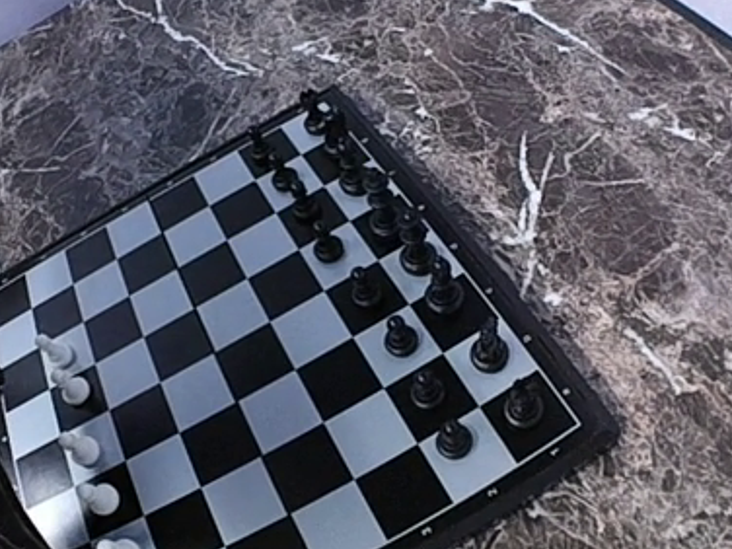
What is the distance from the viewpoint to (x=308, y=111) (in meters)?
0.40

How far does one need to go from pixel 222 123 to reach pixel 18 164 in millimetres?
182

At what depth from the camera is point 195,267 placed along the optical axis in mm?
363

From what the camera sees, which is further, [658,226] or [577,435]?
[658,226]

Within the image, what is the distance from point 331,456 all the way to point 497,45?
0.984 feet

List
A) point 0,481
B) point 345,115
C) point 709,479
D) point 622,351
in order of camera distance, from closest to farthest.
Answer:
1. point 0,481
2. point 709,479
3. point 622,351
4. point 345,115

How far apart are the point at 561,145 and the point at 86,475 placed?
0.32m

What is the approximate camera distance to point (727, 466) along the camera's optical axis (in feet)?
0.87

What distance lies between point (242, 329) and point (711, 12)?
403 mm

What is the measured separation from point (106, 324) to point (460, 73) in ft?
0.91

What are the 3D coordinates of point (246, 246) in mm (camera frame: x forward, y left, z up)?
(364, 66, 16)

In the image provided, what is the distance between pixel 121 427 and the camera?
1.035ft

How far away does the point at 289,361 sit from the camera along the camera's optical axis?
320 millimetres

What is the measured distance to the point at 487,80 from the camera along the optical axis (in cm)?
42.3

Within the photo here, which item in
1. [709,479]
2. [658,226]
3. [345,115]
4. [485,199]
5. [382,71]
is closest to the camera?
[709,479]

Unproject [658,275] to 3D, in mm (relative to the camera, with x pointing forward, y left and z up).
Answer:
(324, -152, -1)

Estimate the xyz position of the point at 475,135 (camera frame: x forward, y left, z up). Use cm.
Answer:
(39.9, -6.8, 8.4)

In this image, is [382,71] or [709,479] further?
[382,71]

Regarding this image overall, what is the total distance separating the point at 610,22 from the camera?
0.43 meters

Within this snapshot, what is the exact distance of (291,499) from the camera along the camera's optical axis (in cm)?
28.2

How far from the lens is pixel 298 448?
0.967ft

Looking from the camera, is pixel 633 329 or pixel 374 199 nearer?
pixel 633 329
